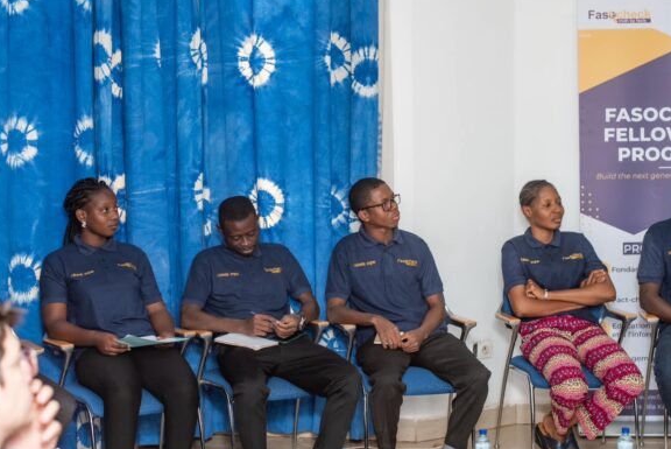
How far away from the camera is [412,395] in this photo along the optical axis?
5.09 m

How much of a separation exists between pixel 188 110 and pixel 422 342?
5.18ft

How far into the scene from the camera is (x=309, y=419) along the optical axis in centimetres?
534

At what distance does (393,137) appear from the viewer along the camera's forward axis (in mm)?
5238

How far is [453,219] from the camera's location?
534 cm

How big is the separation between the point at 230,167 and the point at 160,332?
0.95 metres

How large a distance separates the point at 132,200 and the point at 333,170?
102cm

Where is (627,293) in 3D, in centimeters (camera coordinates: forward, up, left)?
(549, -36, -153)

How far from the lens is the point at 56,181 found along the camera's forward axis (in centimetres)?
490

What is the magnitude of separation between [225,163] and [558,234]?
169 centimetres

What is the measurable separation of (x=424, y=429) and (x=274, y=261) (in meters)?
1.17

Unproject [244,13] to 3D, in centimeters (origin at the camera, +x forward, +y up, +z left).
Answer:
(514, 104, 45)

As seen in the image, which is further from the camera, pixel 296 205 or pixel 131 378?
pixel 296 205

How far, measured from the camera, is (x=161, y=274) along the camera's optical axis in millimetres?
5058

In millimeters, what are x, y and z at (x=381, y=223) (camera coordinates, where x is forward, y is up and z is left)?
(4990, 6, -220)

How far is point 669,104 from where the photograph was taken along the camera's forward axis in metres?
5.49

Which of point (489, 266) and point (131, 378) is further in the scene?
point (489, 266)

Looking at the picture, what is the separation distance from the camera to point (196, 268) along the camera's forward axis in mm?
4907

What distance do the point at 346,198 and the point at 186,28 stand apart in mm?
1158

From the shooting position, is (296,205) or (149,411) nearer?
(149,411)

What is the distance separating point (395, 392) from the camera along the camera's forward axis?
457 cm
